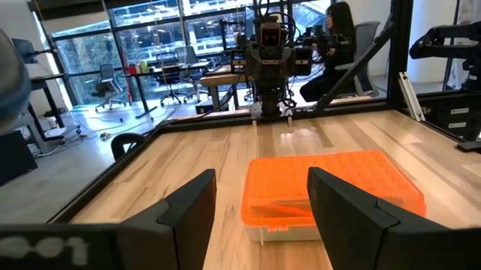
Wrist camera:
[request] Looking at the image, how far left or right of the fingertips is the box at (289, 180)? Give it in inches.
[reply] 2.0 in to the right
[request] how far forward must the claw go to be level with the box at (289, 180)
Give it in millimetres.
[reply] Around 187 mm
